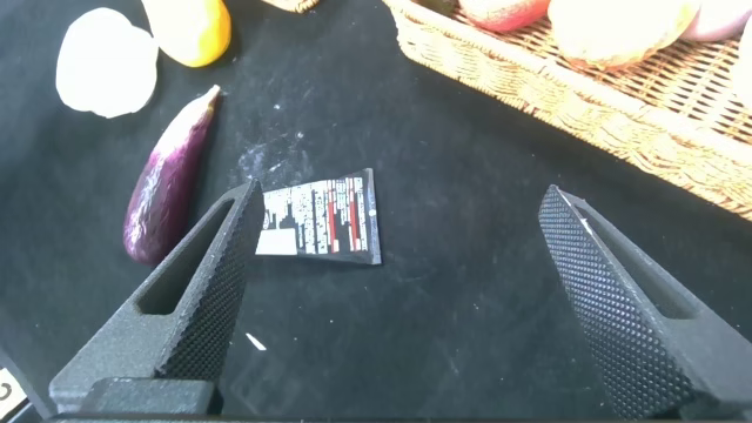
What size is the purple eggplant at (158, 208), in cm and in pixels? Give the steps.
Actual size ≈ 14.6 cm
Edge pixels: (145, 263), (184, 107)
Size in pixels = √((184 − 145)² + (263 − 107)²) = 161 px
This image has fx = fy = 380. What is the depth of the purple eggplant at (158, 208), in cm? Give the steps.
Depth = focal length × actual size / size in pixels = 380 × 14.6 / 161 = 34.5 cm
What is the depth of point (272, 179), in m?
0.337
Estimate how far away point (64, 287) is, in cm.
38.8
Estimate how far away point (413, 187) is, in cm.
29.7
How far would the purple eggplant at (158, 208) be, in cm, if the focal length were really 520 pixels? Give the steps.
Depth = focal length × actual size / size in pixels = 520 × 14.6 / 161 = 47.2 cm
